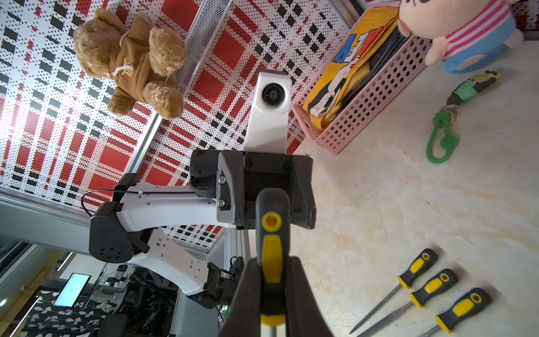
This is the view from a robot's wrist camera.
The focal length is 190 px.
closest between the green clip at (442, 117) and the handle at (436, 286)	The handle.
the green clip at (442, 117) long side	8.3 cm.
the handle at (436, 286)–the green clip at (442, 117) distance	24.4 cm.
